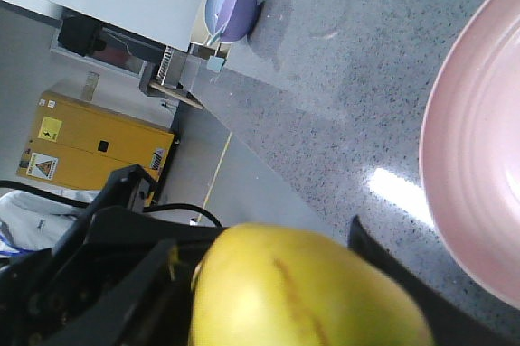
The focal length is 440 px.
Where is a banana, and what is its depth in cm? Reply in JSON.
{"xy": [288, 303], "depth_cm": 6.8}
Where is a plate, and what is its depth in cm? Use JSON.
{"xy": [486, 126], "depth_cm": 27.3}
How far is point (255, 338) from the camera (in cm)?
6.5
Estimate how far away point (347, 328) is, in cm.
6.5
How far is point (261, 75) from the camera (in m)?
0.720
